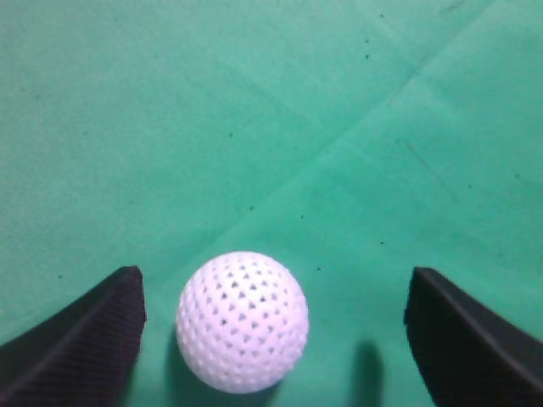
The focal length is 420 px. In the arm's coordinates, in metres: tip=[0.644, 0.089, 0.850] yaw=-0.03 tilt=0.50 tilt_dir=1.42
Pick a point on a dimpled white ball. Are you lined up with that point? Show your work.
Dimpled white ball: at (242, 324)
Going straight down, the gripper lands at: (279, 298)
Error right in the image ≈ -0.011 m
Error up in the image ≈ -0.005 m
Image right, in the arm's axes = (cos(yaw), sin(yaw)) = (cos(-0.03), sin(-0.03)) = (1.000, -0.030)
Image up, in the arm's axes = (-sin(yaw), cos(yaw)) = (0.030, 1.000)
Move = error right × image right + error up × image up = -0.011 × (1.000, -0.030) + (-0.005) × (0.030, 1.000) = (-0.011, -0.005) m
New position = tip + move = (0.644, 0.089) + (-0.011, -0.005) = (0.633, 0.084) m
Length of the move = √((-0.011)² + (-0.005)²) = 0.012 m
Lined up (within 0.02 m)? 0.012 < 0.02, so yes
